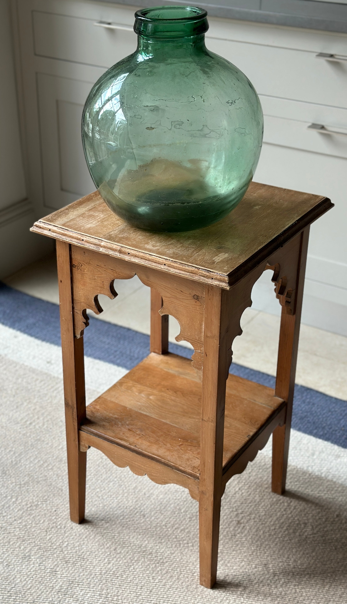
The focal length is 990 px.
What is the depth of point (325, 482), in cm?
244.2
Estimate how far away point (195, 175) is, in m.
1.73
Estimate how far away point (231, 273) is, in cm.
171.4
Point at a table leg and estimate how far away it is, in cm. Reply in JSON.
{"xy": [211, 430], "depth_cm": 191.0}
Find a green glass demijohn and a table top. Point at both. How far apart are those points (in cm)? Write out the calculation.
Green glass demijohn: at (173, 127), depth: about 166.7 cm
Table top: at (198, 245), depth: about 180.0 cm
Offset across the image: about 19.6 cm
Depth offset = 180.0 - 166.7 = 13.3 cm
Distance = sqrt(offset across the image^2 + depth offset^2) = sqrt(19.6^2 + 13.3^2) = 23.7 cm
